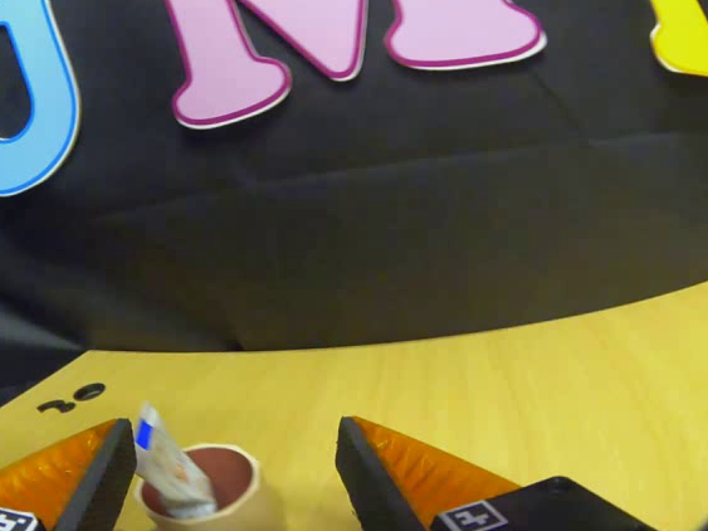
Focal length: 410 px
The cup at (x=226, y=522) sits 7.2in from the camera.
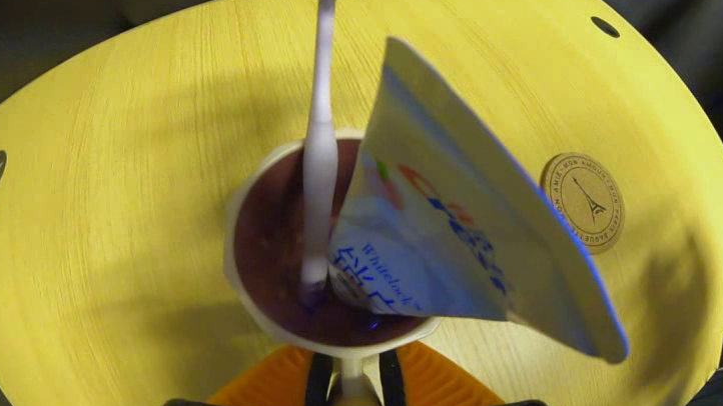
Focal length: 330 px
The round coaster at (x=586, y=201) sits 8.5in from the camera.
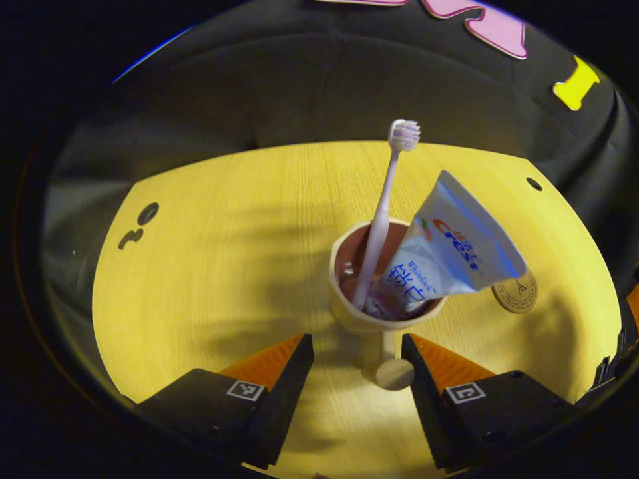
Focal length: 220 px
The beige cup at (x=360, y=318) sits 3.9in from the camera.
